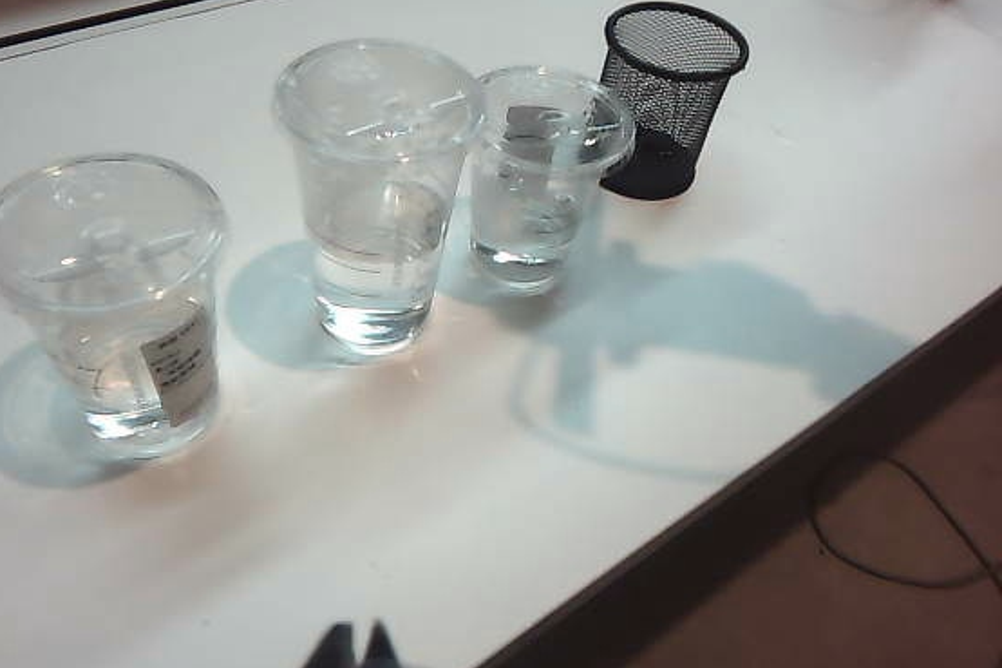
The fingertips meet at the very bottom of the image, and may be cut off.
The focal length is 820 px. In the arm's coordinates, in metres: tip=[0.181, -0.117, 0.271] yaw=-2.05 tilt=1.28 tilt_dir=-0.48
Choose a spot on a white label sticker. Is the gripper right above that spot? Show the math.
White label sticker: pixel (179, 361)
Going straight down, the gripper lands: below the picture
Offset right in the picture ≈ -0.097 m
Offset up in the picture ≈ 0.198 m
Picture right, in the arm's axes = (cos(yaw), sin(yaw)) = (cos(-2.05), sin(-2.05)) = (-0.461, -0.887)
Picture up, in the arm's axes = (-sin(yaw), cos(yaw)) = (0.887, -0.461)
Move = offset right × picture right + offset up × picture up = -0.097 × (-0.461, -0.887) + 0.198 × (0.887, -0.461) = (0.220, -0.005) m
Target = tip + move = (0.181, -0.117) + (0.220, -0.005) = (0.401, -0.122) m
Length of the move = √(0.220² + (-0.005)²) = 0.220 m
Lined up (within 0.02 m)? 0.220 ≥ 0.02, so no
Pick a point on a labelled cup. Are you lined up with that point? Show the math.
Labelled cup: pixel (100, 245)
Going straight down, the gripper lands: below the picture
Offset right in the picture ≈ -0.122 m
Offset up in the picture ≈ 0.208 m
Picture right, in the arm's axes = (cos(yaw), sin(yaw)) = (cos(-2.05), sin(-2.05)) = (-0.461, -0.887)
Picture up, in the arm's axes = (-sin(yaw), cos(yaw)) = (0.887, -0.461)
Move = offset right × picture right + offset up × picture up = -0.122 × (-0.461, -0.887) + 0.208 × (0.887, -0.461) = (0.241, 0.012) m
Target = tip + move = (0.181, -0.117) + (0.241, 0.012) = (0.422, -0.105) m
Length of the move = √(0.241² + 0.012²) = 0.241 m
Lined up (within 0.02 m)? 0.241 ≥ 0.02, so no
